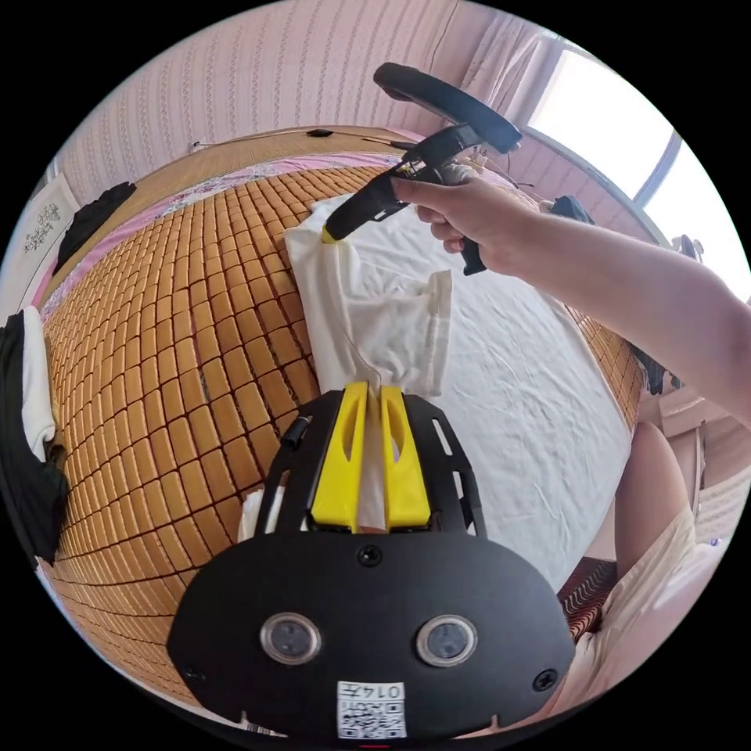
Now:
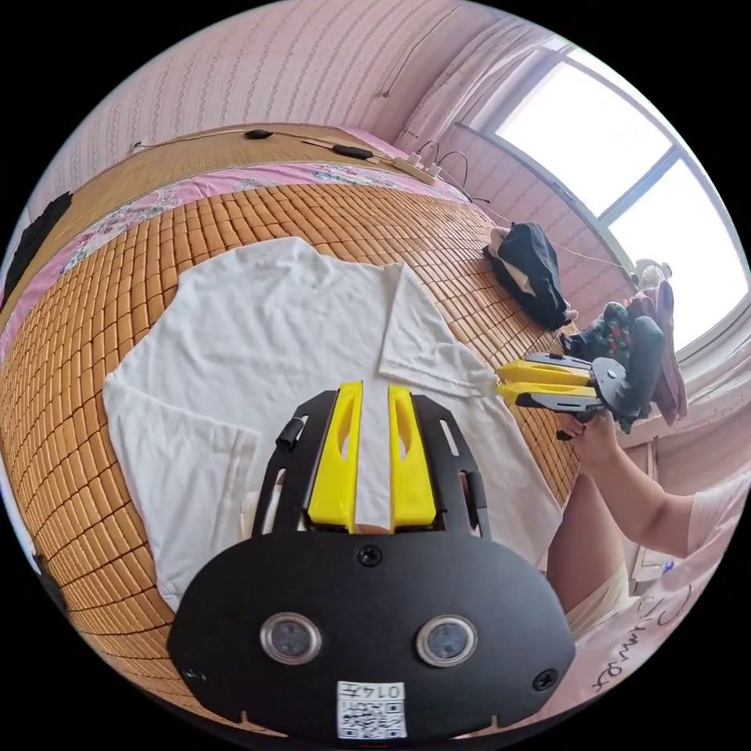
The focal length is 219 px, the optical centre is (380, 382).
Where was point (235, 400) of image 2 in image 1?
[376, 271]
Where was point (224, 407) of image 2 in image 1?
[368, 274]
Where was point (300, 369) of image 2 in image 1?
[423, 262]
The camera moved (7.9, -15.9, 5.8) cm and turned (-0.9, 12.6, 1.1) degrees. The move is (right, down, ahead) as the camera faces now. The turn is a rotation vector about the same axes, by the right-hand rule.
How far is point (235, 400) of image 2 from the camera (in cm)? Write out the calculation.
Match in image 1: (376, 271)
Lens distortion: too large to triangulate
Depth ≈ 18.7 cm
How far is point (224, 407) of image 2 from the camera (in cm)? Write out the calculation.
Match in image 1: (368, 274)
Lens distortion: too large to triangulate
Depth ≈ 18.0 cm
